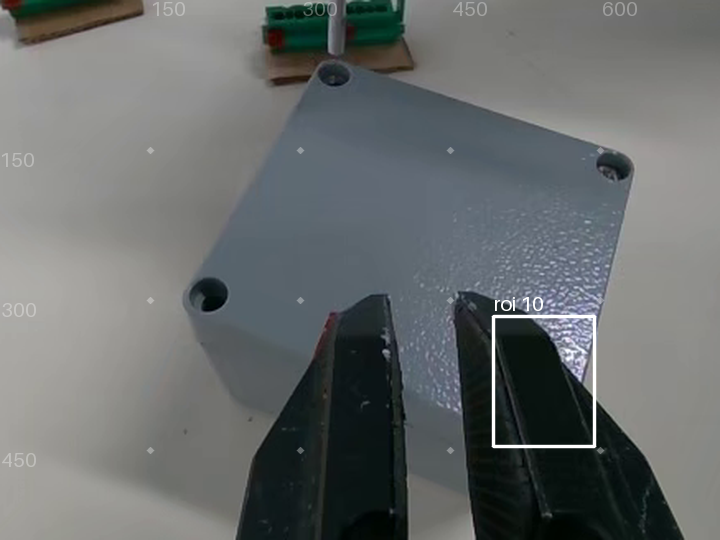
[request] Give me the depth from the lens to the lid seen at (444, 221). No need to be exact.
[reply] 136mm.
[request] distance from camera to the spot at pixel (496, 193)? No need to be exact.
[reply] 140mm.
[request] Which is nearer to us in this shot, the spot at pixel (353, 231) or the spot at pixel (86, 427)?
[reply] The spot at pixel (353, 231).
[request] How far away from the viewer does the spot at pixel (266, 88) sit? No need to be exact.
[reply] 222mm.
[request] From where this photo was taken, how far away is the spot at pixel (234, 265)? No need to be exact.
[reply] 128mm.
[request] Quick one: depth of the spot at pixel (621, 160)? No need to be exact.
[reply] 145mm.
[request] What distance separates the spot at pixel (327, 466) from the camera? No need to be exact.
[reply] 61mm.
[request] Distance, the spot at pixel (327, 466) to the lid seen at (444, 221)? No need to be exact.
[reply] 83mm.
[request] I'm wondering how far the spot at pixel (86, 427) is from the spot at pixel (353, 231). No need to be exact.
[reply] 88mm.
